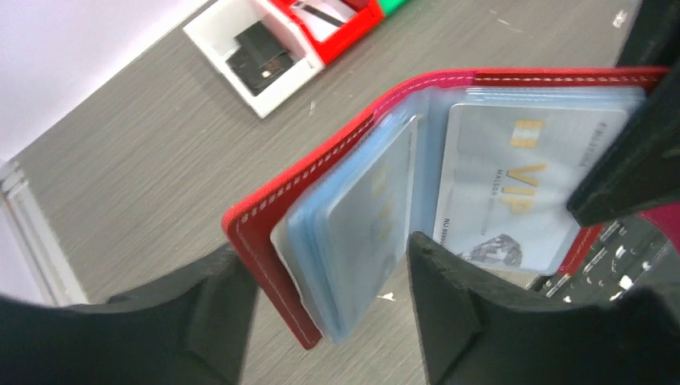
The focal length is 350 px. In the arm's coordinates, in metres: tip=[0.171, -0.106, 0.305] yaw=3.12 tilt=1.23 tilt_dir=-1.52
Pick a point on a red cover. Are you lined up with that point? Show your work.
Red cover: at (251, 218)
Where the gripper would land if lowered straight down: (334, 236)
Gap right in the picture ≈ -0.012 m
Gap up in the picture ≈ -0.007 m (as if seen from straight overhead; perspective puts the point's pixel above the landing spot)
Picture right, in the arm's axes = (cos(yaw), sin(yaw)) = (cos(3.12), sin(3.12)) = (-1.000, 0.022)
Picture up, in the arm's axes = (-sin(yaw), cos(yaw)) = (-0.022, -1.000)
Move = gap right × picture right + gap up × picture up = -0.012 × (-1.000, 0.022) + (-0.007) × (-0.022, -1.000) = (0.012, 0.007) m
Target = tip + move = (0.171, -0.106) + (0.012, 0.007) = (0.183, -0.099) m
Distance to move = √(0.012² + 0.007²) = 0.014 m
Lined up (within 0.02 m)? 0.014 < 0.02, so yes
